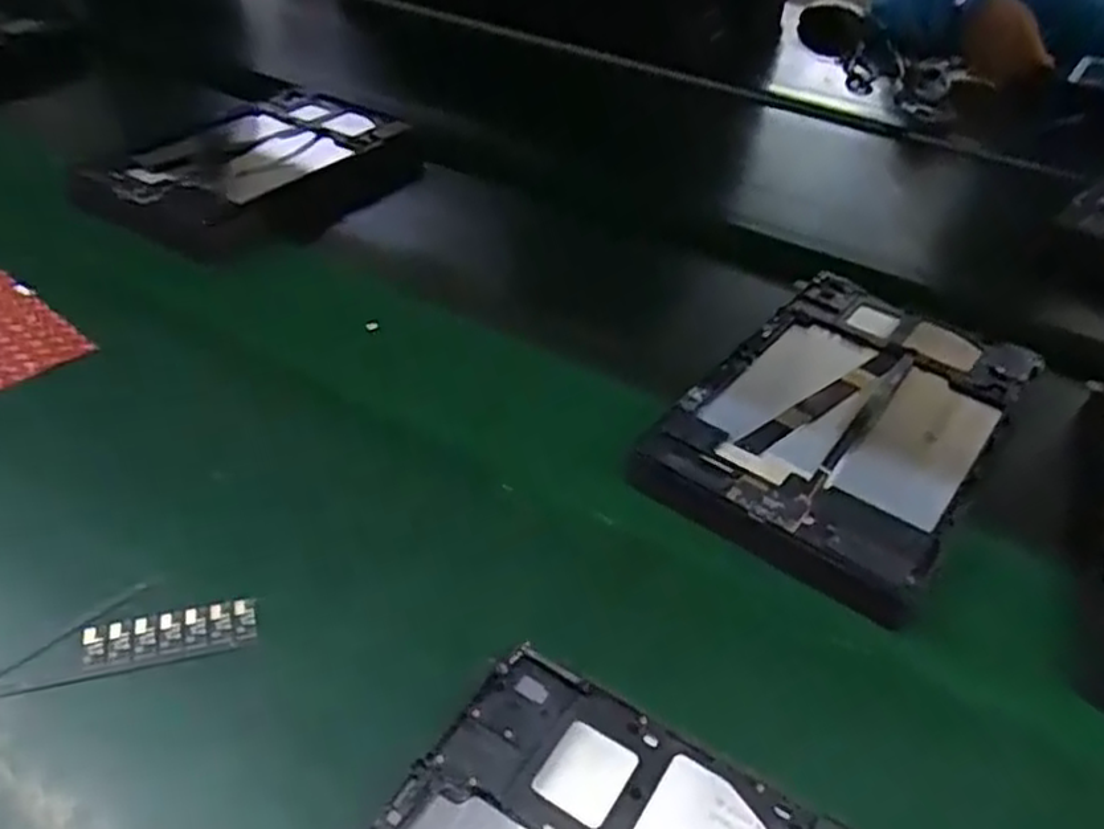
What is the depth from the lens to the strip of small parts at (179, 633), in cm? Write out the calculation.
Opposite edges: (81, 649), (256, 620)
Physical size across the line of sight ~ 7.6 cm
Size in pixels = sqrt((256 - 81)**2 + (649 - 620)**2) = 177 px
Focal length ~ 870 px
Depth = focal length * physical size / size in pixels = 870 * 7.6 / 177 = 37.4 cm
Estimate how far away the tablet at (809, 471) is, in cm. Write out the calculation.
Opposite edges: (648, 428), (928, 580)
Physical size across the line of sight ~ 18.3 cm
Size in pixels = sqrt((928 - 648)**2 + (580 - 428)**2) = 319 px
Depth = focal length * physical size / size in pixels = 870 * 18.3 / 319 = 49.9 cm
